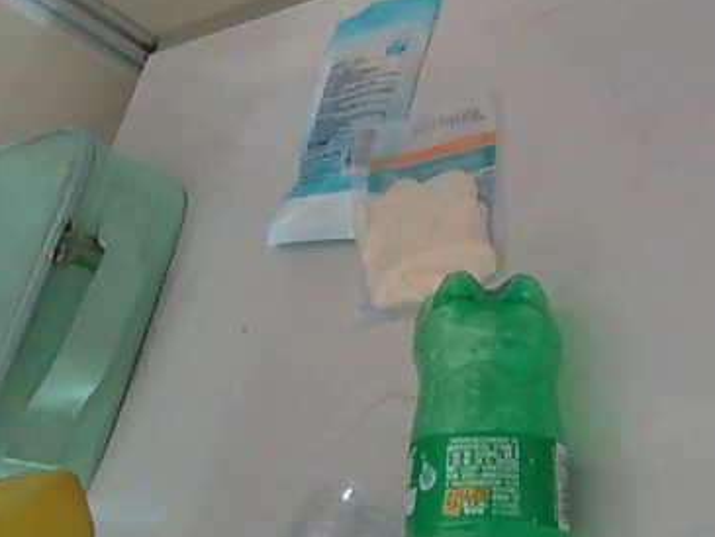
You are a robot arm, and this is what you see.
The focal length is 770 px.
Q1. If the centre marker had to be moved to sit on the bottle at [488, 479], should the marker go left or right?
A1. right

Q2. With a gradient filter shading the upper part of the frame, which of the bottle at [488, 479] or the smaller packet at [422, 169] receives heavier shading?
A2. the smaller packet

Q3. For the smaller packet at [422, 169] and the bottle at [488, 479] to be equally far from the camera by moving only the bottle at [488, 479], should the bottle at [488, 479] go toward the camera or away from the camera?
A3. away from the camera

